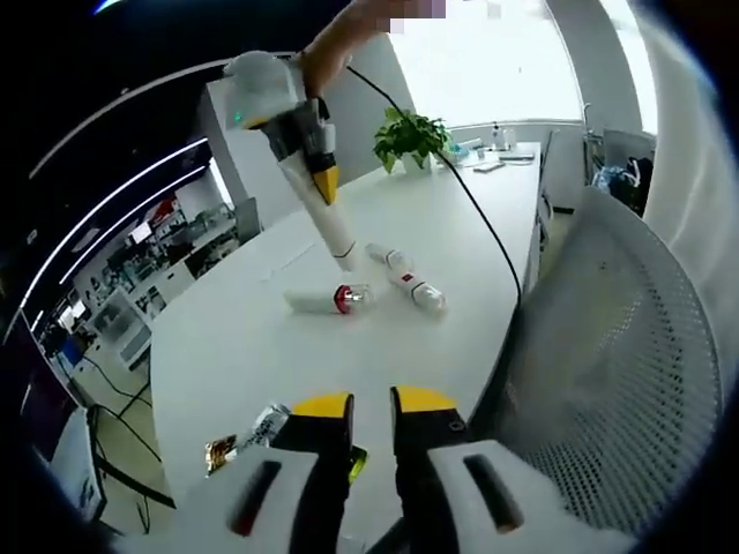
Q1. What depth does the camera see the surface at 574,201 at? Tell me briefly.
A1. The camera is 1.682 m from the surface at 574,201.

Q2. Estimate the distance from the camera to the foil packet @ 263,425. Tell me briefly.
A2. I'd say 0.247 m.

Q3. Camera distance of the white tube @ 335,234? Tell me briefly.
A3. Close to 0.317 m.

Q4. what depth is the small gold wrapper @ 217,454 at
Tell me briefly.
A4. Somewhere near 0.212 m.

Q5. Taking 0.036 m as the threshold, is the surface at 450,421 beyond it from the camera? Reply YES or NO.
A5. YES

Q6. Is the surface at 456,401 nearer to the camera than the surface at 483,317, or the other way round? Tell me briefly.
A6. That would be the surface at 456,401.

